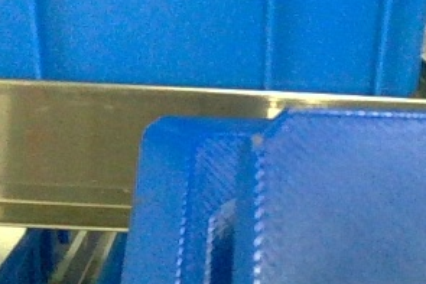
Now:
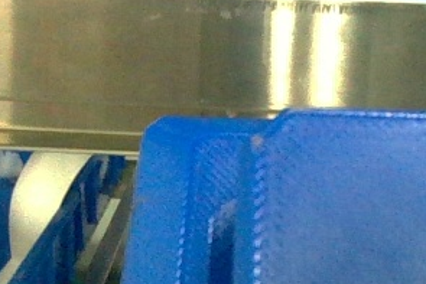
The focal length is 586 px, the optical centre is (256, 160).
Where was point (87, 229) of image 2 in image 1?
[59, 249]
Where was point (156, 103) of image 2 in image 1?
[51, 182]
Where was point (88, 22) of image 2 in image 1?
out of view
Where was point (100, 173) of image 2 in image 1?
hidden
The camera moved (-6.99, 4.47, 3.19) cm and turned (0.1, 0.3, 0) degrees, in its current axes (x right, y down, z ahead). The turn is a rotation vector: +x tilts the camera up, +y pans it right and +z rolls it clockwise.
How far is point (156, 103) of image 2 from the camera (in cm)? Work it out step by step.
Match in image 1: (51, 182)
Lens distortion: small
With the camera's turn undone = (51, 182) rotated by (-0.1, -0.3, 0) degrees = (48, 183)
Shift in x = 48 − 156 = -108 px
Pixels from centre = 48 − 256 = -208 px
Depth = (focal length × move right − pixels from centre × move ahead) ÷ shift = (586 × (-6.99) − (-208) × 3.19) ÷ (-108) = (-4096.14 − (-663.52)) ÷ (-108) = -3432.62 ÷ (-108) = 31.8 cm
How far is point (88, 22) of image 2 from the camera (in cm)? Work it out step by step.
Match in image 1: out of view, so can't triangulate
Depth ≈ 29.8 cm
